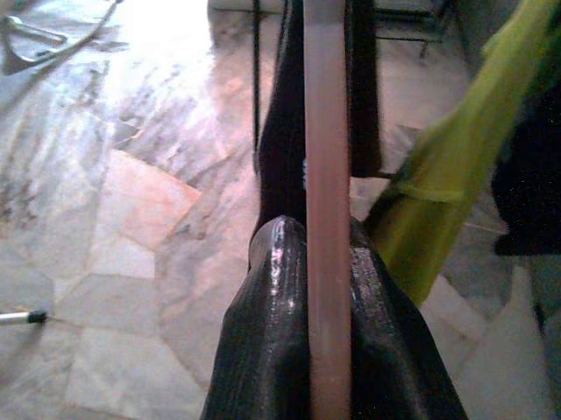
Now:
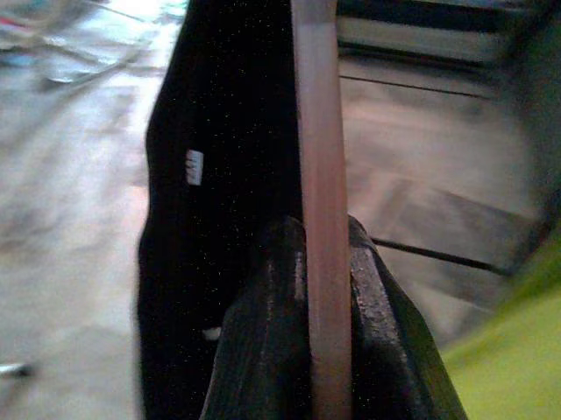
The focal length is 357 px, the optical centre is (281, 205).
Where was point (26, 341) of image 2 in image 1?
[30, 296]
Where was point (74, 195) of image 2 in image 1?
[56, 164]
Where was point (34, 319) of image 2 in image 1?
[34, 276]
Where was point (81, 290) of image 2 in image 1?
[76, 246]
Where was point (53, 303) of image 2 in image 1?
[50, 259]
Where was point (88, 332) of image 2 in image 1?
[88, 280]
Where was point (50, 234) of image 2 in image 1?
[37, 201]
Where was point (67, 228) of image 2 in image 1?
[54, 193]
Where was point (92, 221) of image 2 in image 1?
[78, 185]
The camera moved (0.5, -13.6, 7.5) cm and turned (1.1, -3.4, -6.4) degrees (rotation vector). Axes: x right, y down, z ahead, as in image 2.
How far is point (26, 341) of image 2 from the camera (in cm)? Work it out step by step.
Match in image 1: (30, 296)
Lens distortion: small
Corrected for the turn = (30, 296) rotated by (-1.1, 3.4, 6.4) degrees = (51, 273)
Shift in y = 273 - 341 = -68 px
Pixels from centre = 273 - 205 = 68 px
Depth = (focal length × move down - pixels from centre × move ahead) / shift = (357 × (-13.6) - 68 × 7.5) / (-68) = (-4855.2 - 510) / (-68) = -5365.2 / (-68) = 78.9 cm
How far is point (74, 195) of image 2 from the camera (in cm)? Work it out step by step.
Match in image 1: (56, 164)
Lens distortion: small
Corrected for the turn = (56, 164) rotated by (-1.1, 3.4, 6.4) degrees = (90, 149)
Shift in y = 149 - 195 = -46 px
Pixels from centre = 149 - 205 = -56 px
Depth = (focal length × move down - pixels from centre × move ahead) / shift = (357 × (-13.6) - (-56) × 7.5) / (-46) = (-4855.2 - (-420)) / (-46) = -4435.2 / (-46) = 96.4 cm
